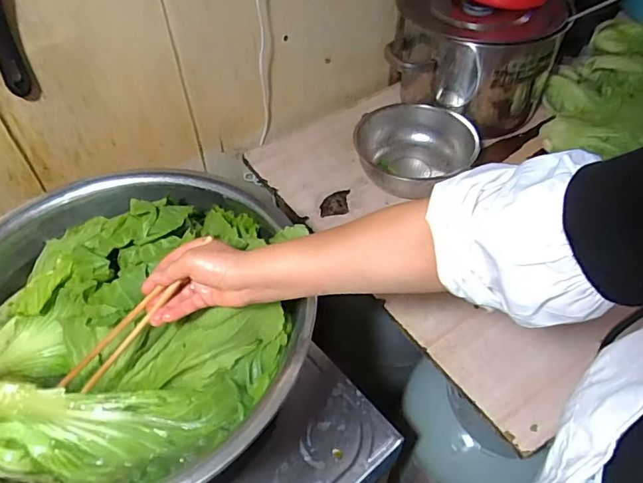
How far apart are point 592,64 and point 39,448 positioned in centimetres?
114.8

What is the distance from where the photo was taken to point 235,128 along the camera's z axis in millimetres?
993

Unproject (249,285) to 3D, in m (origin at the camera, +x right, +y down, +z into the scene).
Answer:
(-0.069, 0.042, 0.476)

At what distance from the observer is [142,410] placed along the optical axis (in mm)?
542

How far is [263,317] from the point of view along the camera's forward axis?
562mm

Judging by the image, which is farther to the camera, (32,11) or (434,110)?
(434,110)

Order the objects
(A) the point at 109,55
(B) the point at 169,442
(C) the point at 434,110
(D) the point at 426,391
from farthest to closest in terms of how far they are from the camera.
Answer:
(C) the point at 434,110, (D) the point at 426,391, (A) the point at 109,55, (B) the point at 169,442

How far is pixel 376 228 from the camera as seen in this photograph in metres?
0.443

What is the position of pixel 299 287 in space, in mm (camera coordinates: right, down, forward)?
(-21, 44, 472)

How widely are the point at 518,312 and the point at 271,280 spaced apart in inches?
8.72

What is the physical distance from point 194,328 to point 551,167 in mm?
399

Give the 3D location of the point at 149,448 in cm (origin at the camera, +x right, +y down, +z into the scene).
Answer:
(-18.3, 21.9, 52.8)

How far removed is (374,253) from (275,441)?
381mm

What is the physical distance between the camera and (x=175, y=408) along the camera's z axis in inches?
21.58

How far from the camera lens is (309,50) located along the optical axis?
96.6 cm

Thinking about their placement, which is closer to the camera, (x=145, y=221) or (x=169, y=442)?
(x=169, y=442)

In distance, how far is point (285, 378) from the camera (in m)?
0.515

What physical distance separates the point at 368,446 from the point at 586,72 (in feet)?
2.902

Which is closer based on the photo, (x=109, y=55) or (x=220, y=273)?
(x=220, y=273)

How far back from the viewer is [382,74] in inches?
44.67

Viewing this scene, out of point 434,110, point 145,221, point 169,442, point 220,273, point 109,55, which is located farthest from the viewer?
point 434,110

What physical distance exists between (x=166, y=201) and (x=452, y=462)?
23.81 inches

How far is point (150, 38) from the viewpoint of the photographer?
30.49 inches
